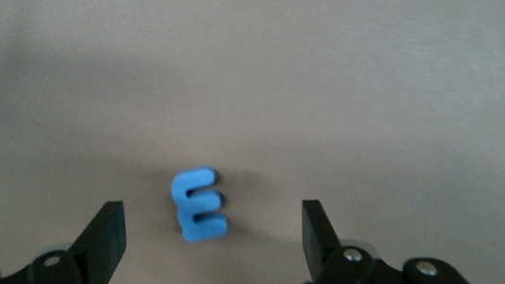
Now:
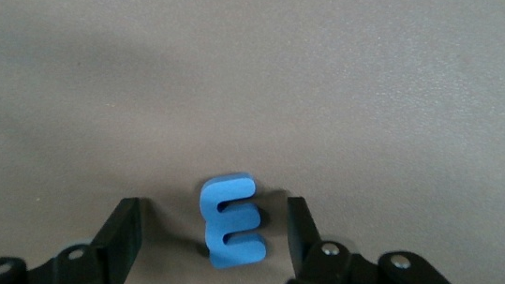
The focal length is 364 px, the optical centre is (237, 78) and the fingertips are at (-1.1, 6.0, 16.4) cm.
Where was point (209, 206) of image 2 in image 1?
[178, 193]
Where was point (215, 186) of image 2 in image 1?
[183, 177]
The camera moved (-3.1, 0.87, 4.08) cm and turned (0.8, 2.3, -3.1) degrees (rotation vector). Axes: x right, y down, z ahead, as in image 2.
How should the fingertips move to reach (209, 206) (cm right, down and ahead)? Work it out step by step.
Same point in image 1: (178, 193)
Lens distortion: small
Corrected for the turn = (178, 193) rotated by (-0.8, -2.3, 3.1) degrees = (156, 196)
Disparity in x = 156 - 209 = -53 px
Pixels from centre = 156 - 237 = -81 px
Depth = (focal length · move right - pixels from centre · move ahead) / disparity = (364 · (-3.1) - (-81) · 4.08) / (-53) = (-1128.4 - (-330.48)) / (-53) = -797.92 / (-53) = 15.1 cm
Right of the camera = (x - centre x) · depth / focal length = (209 - 237) · 15.1 / 364 = -1.2 cm
Down from the camera = (y - centre y) · depth / focal length = (206 - 78) · 15.1 / 364 = 5.3 cm
From the fingertips = (right, down, depth) - fingertips = (-1.2, 5.3, 15.1) - (-1.1, 6.0, 16.4) = (-0.1, -0.7, -1.3) cm
Is that point where the fingertips would close? yes
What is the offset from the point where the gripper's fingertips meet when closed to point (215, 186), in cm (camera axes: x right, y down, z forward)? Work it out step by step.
Same point in image 1: (183, 177)
Lens distortion: small
Corrected for the turn = (183, 177) rotated by (-0.8, -2.3, 3.1) degrees = (162, 180)
Disparity in x = 162 - 215 = -53 px
Pixels from centre = 162 - 237 = -75 px
Depth = (focal length · move right - pixels from centre · move ahead) / disparity = (364 · (-3.1) - (-75) · 4.08) / (-53) = (-1128.4 - (-306)) / (-53) = -822.4 / (-53) = 15.5 cm
Right of the camera = (x - centre x) · depth / focal length = (215 - 237) · 15.5 / 364 = -0.9 cm
Down from the camera = (y - centre y) · depth / focal length = (186 - 78) · 15.5 / 364 = 4.6 cm
From the fingertips = (right, down, depth) - fingertips = (-0.9, 4.6, 15.5) - (-1.1, 6.0, 16.4) = (0.2, -1.4, -0.9) cm
Is that point where the fingertips would close? maybe
